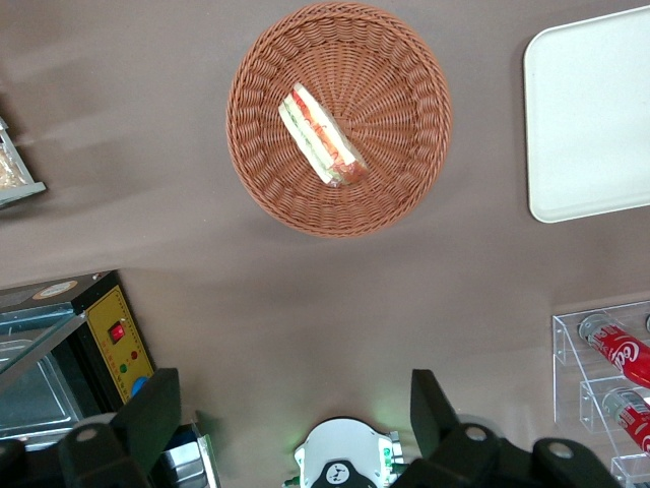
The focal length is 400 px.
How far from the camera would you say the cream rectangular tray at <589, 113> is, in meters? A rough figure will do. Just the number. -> 0.55
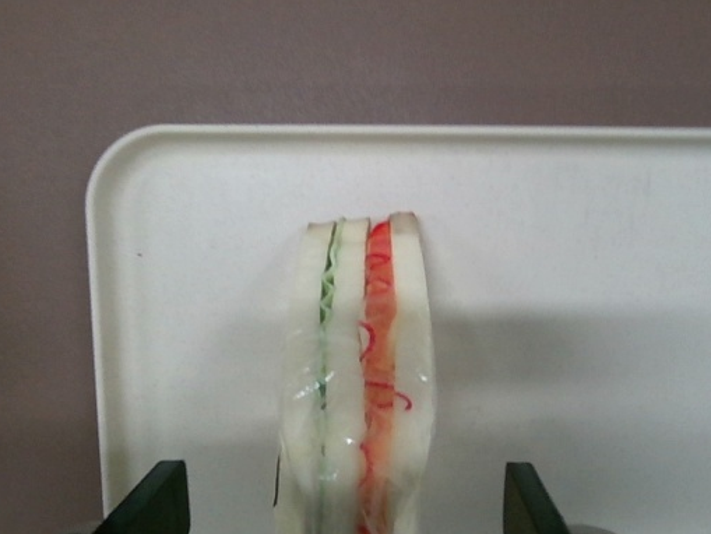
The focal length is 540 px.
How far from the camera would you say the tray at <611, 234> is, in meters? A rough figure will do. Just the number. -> 0.23
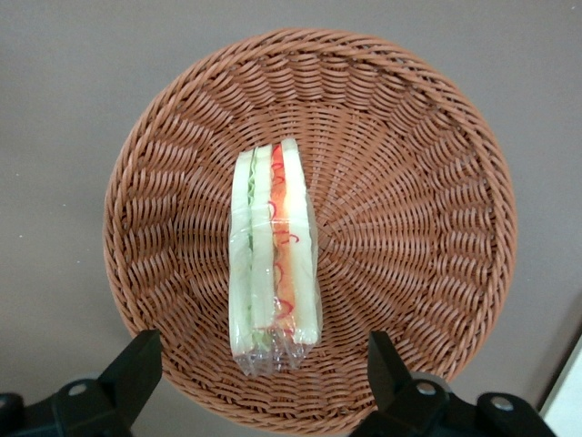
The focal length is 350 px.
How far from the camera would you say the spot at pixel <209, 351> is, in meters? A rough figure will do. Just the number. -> 0.29
